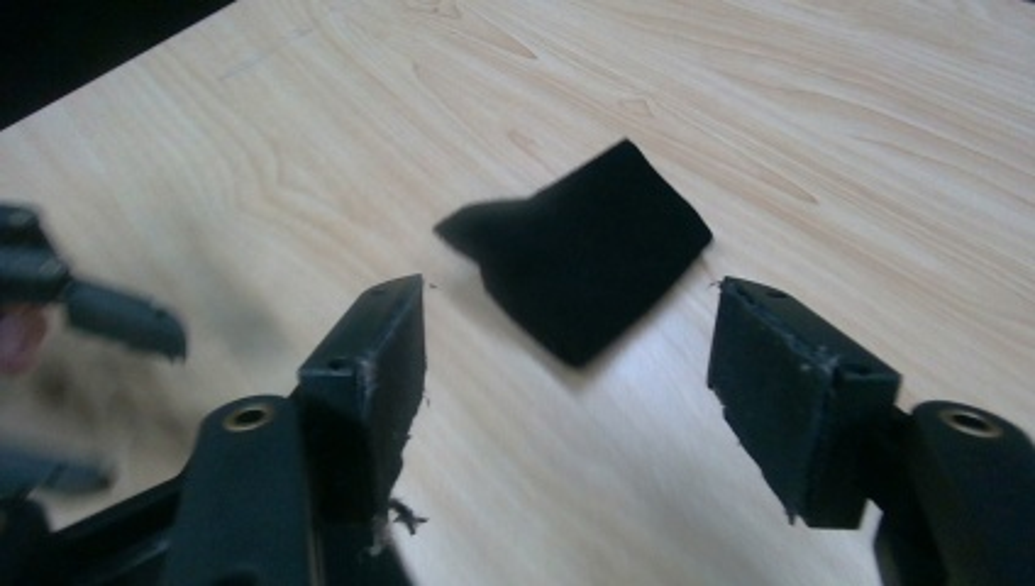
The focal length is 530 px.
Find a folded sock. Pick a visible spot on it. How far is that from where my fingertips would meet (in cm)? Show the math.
Where the fingertips would meet: at (558, 323), depth ≈ 11.2 cm
Folded sock: at (587, 250), depth ≈ 21.0 cm
Ahead = object depth - fingertip depth = 21.0 - 11.2 = 9.8 cm
Right of the fingertips ≈ 1.9 cm
Down from the fingertips ≈ -2.3 cm
Straight-line distance = √(ahead² + right² + down²) = √(9.8² + 1.9² + (-2.3)²) = 10.2 cm
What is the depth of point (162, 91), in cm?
34.9
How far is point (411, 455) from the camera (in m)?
0.20
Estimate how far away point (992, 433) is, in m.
0.06
